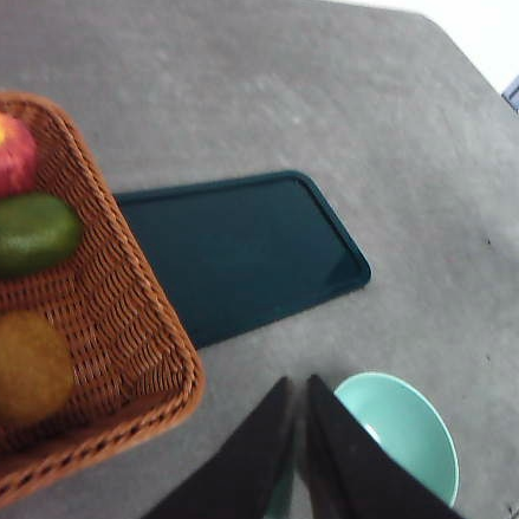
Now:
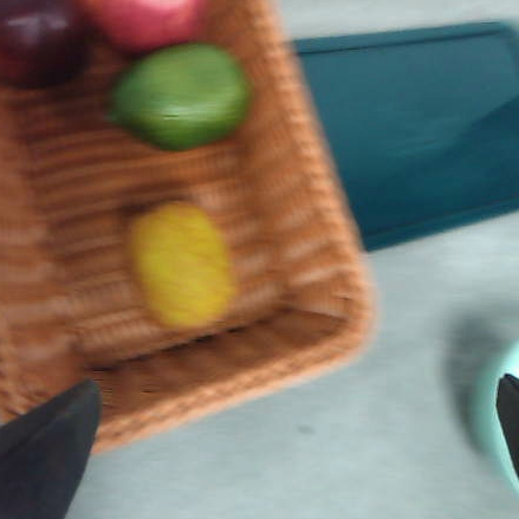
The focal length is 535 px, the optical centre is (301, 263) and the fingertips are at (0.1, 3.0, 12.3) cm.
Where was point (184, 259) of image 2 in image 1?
[24, 351]
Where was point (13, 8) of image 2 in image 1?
out of view
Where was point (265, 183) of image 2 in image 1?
[100, 297]
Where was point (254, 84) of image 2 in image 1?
[86, 218]
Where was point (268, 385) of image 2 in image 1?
[109, 450]
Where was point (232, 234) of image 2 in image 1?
[73, 344]
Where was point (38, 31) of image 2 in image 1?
out of view
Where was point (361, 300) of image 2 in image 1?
[189, 367]
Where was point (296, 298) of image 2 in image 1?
[135, 387]
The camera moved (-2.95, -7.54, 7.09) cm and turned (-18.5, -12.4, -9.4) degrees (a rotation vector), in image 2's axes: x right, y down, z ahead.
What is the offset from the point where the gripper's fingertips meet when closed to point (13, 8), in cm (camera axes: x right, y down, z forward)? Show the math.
In image 1: out of view, so can't triangulate
Estimated depth ~ 27.1 cm
Right of the camera = (x - centre x) * depth / focal length = (13 - 301) * 27.1 / 535 = -14.6 cm
Down from the camera = (y - centre y) * depth / focal length = (8 - 263) * 27.1 / 535 = -12.9 cm
Offset = (right, down, depth) - fingertips = (-14.6, -12.9, 27.1) - (0.1, 3.0, 12.3) = (-14.7, -15.9, 14.8) cm
Between the fingers? no
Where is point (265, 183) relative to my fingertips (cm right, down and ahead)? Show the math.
In image 1: (100, 297)
Lens distortion: small
With the camera's turn undone = (100, 297) rotated by (18.5, 12.4, 9.4) degrees = (231, 100)
Disparity in y = 100 - 183 = -83 px
Pixels from centre = 100 - 263 = -163 px
Depth = (focal length * move down - pixels from centre * move ahead) / disparity = (535 * (-7.54) - (-163) * 7.09) / (-83) = (-4033.9 - (-1155.67)) / (-83) = -2878.23 / (-83) = 34.7 cm
Right of the camera = (x - centre x) * depth / focal length = (265 - 301) * 34.7 / 535 = -2.3 cm
Down from the camera = (y - centre y) * depth / focal length = (183 - 263) * 34.7 / 535 = -5.2 cm
Offset = (right, down, depth) - fingertips = (-2.3, -5.2, 34.7) - (0.1, 3.0, 12.3) = (-2.4, -8.2, 22.4) cm
Between the fingers? no
